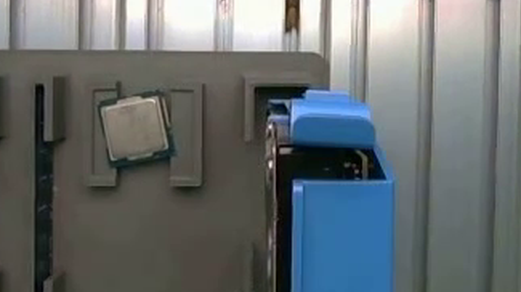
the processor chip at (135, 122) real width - 3.6 centimeters
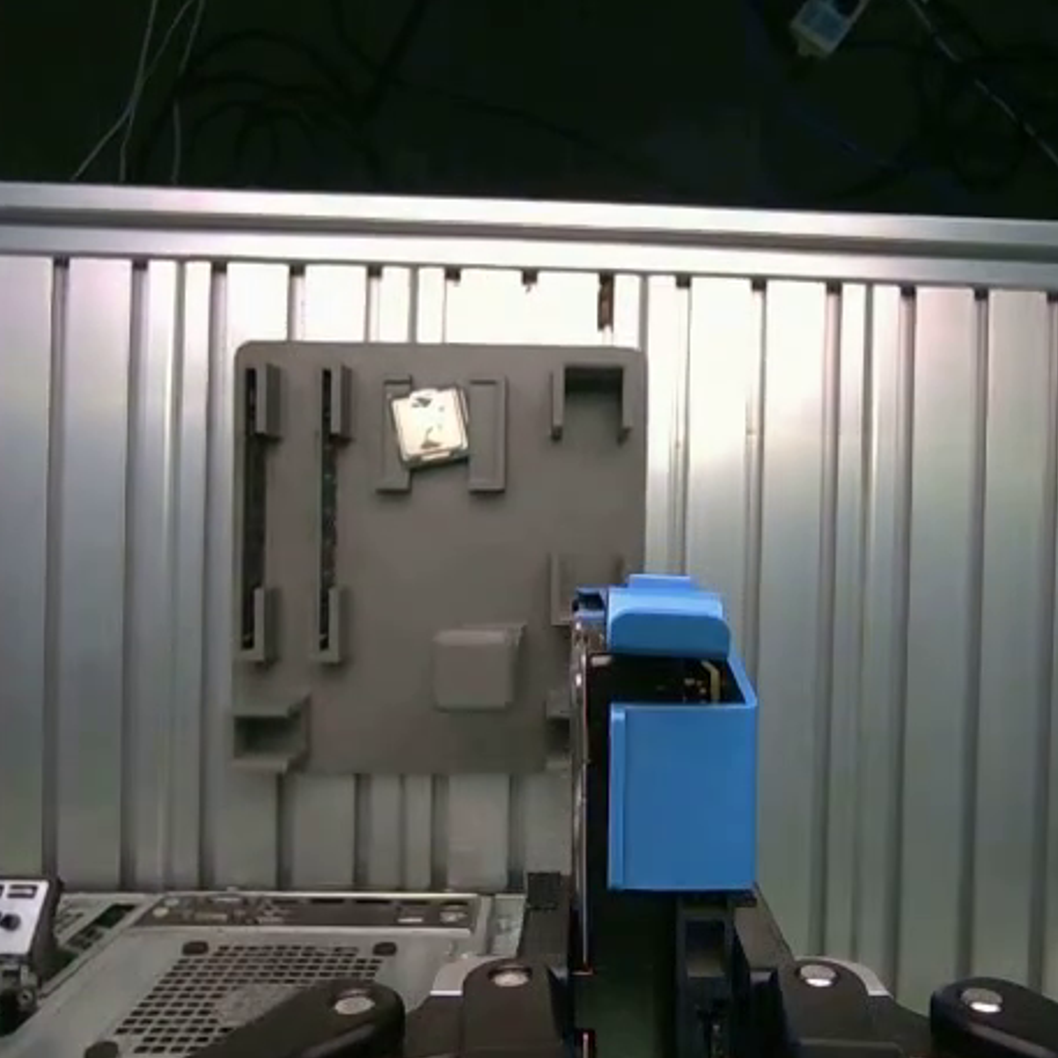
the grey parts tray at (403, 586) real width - 20.0 centimeters
